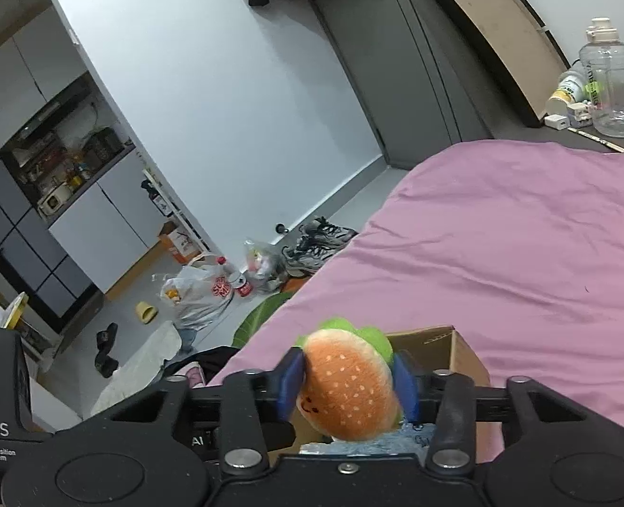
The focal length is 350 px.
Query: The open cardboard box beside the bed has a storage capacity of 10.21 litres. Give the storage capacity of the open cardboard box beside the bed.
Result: 10.21 litres
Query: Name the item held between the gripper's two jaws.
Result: An orange and green plush toy
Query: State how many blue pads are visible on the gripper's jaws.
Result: There are two blue pads.
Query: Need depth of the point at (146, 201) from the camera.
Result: It's about 2.29 metres away.
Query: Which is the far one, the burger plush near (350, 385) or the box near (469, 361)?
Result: The box lies farther out.
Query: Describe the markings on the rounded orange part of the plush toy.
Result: It is dotted with small white specks.
